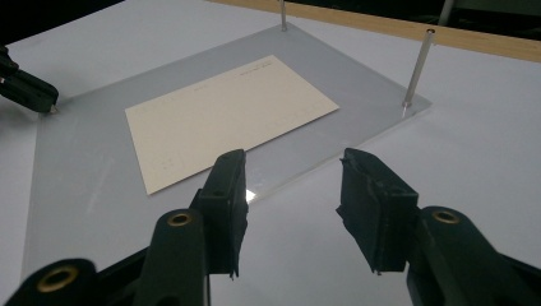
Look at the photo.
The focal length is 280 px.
Guess how far the point at (37, 65) is from the lens.
A: 21 cm
B: 11 cm
C: 74 cm
D: 40 cm
D
If I'm looking through this camera, how far away is the point at (519, 250)?
A: 16 cm
B: 32 cm
C: 12 cm
D: 23 cm
A
what is distance of the point at (21, 232) to the camera
A: 130 cm
B: 38 cm
C: 70 cm
D: 20 cm
D
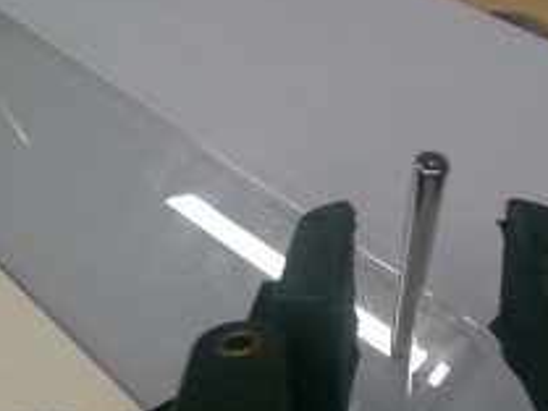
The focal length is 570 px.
Guess how far the point at (22, 103) is from the lens.
A: 13 cm
B: 22 cm
C: 8 cm
D: 4 cm
B
If I'm looking through this camera, how far away is the point at (156, 27)?
A: 192 cm
B: 25 cm
C: 49 cm
D: 97 cm
B
what is distance of the point at (407, 48) to the camera
A: 12 cm
B: 22 cm
B
